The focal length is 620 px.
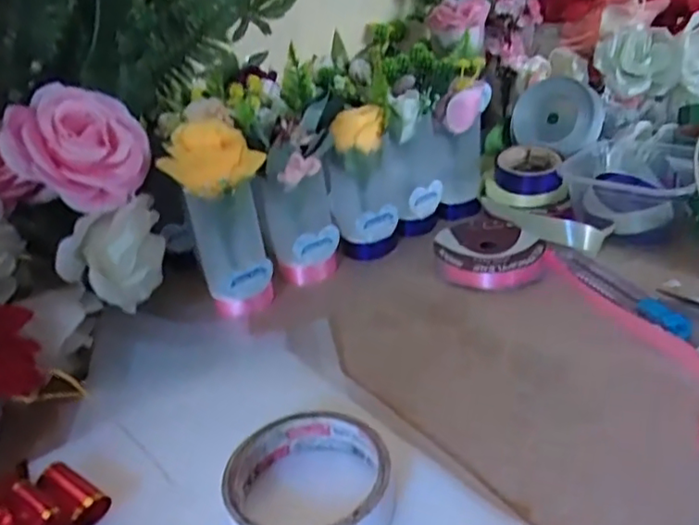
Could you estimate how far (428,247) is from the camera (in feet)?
1.888

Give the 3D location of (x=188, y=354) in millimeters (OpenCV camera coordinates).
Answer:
(-122, 69, 468)

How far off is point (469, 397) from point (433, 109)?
285 mm

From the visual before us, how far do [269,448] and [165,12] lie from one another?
34.3 centimetres

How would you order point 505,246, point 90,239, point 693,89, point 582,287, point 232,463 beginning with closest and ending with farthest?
point 232,463 < point 90,239 < point 582,287 < point 505,246 < point 693,89

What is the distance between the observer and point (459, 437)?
0.360 metres

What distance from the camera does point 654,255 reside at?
520mm

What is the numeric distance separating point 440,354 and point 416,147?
9.40 inches

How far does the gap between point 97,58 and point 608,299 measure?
1.403 feet

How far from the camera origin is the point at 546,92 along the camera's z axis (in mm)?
609

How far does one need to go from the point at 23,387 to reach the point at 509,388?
31.0cm

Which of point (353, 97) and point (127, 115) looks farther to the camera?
point (353, 97)

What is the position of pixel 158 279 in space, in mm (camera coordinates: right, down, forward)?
(-149, 13, 485)

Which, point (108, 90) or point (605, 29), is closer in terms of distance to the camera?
point (108, 90)

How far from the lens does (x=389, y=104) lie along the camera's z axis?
0.536 m

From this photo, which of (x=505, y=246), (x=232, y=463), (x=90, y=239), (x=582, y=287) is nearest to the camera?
(x=232, y=463)

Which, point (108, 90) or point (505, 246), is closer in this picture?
point (108, 90)

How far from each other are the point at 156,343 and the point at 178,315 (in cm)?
3.8

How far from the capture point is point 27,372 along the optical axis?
0.396 meters

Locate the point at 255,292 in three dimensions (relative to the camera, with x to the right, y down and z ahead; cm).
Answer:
(-7.7, 2.4, 50.2)

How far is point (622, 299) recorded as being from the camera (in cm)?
46.8

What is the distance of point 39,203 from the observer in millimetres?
452

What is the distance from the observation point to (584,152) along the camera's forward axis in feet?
2.018
